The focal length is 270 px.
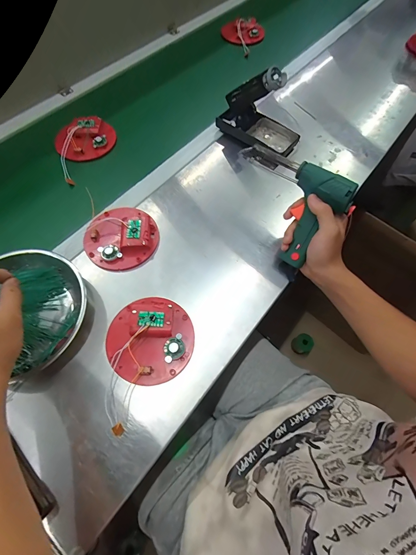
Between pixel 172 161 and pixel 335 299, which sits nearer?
pixel 335 299

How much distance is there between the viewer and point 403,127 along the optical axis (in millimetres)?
1019

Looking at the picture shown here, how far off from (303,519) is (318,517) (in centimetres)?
2.6

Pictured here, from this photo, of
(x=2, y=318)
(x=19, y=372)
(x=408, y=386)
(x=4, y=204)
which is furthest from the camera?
(x=4, y=204)

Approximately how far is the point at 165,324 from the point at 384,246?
3.011 ft

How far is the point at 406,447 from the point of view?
0.261 m

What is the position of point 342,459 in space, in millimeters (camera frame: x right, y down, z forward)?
(153, 206, 308)

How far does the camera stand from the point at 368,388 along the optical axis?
992 mm

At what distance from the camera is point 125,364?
36.7 centimetres

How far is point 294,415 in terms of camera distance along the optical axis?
422 millimetres

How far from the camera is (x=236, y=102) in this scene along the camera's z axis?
0.557 meters

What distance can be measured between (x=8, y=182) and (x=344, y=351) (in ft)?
3.801

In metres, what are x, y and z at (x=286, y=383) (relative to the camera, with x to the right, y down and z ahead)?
(0.139, 0.187, 0.479)

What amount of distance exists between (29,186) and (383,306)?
2.219 feet

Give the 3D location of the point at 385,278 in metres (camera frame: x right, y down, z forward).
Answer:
(0.683, 0.005, 1.044)

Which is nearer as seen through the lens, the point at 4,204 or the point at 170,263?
the point at 170,263

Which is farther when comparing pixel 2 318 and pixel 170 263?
pixel 170 263

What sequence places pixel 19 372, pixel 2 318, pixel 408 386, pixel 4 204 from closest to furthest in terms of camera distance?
pixel 2 318 → pixel 19 372 → pixel 408 386 → pixel 4 204

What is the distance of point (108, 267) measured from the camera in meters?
0.442

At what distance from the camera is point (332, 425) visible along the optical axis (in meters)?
0.418

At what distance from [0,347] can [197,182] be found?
0.410 meters

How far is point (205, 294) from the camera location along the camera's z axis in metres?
0.424

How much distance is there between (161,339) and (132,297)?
0.085 metres
